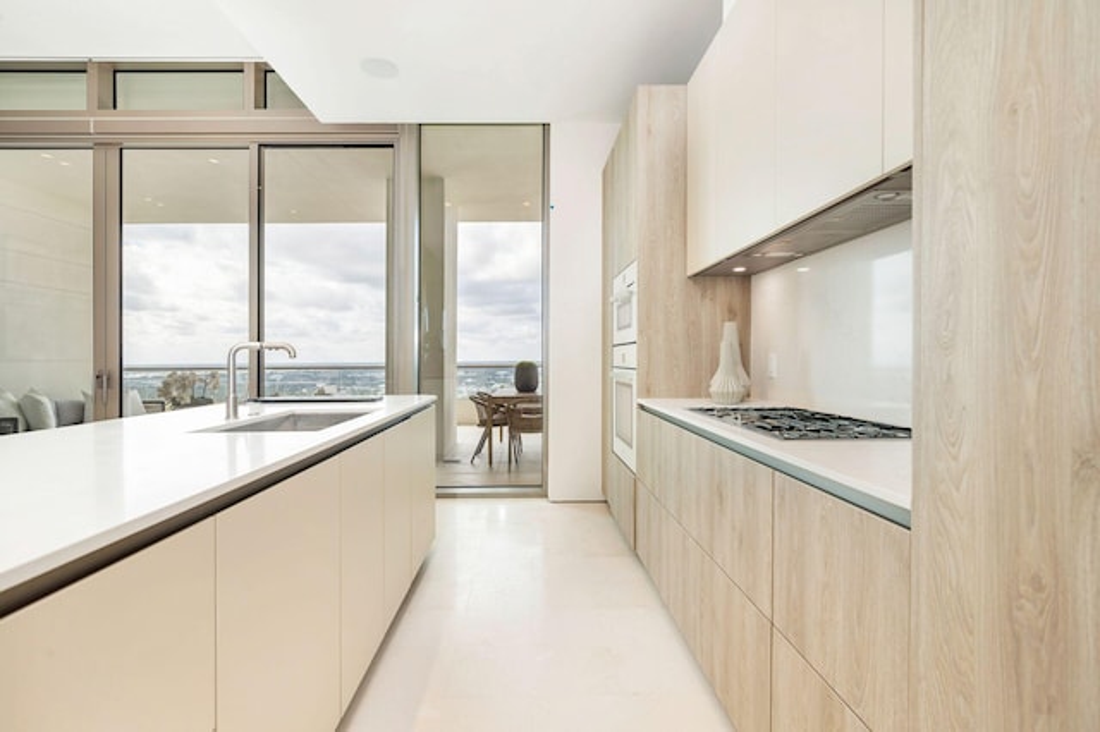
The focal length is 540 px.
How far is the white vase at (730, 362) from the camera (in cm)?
248.0
